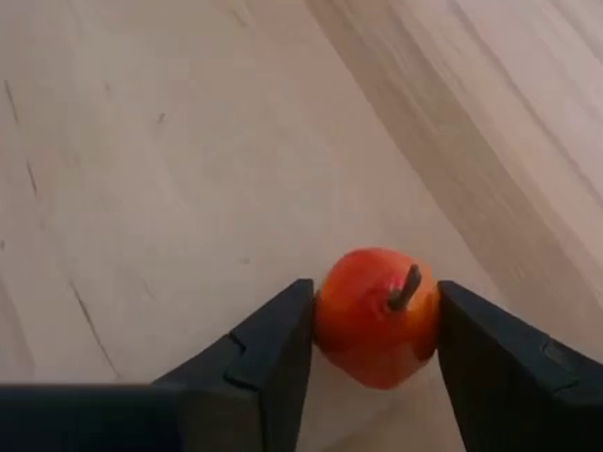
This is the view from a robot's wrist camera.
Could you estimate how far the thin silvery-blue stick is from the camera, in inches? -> thin silvery-blue stick not visible
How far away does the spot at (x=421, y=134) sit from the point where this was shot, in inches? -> approximately 5.4 inches
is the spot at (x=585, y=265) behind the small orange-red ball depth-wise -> yep
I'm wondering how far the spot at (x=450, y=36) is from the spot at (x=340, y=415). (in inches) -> approximately 5.0 inches
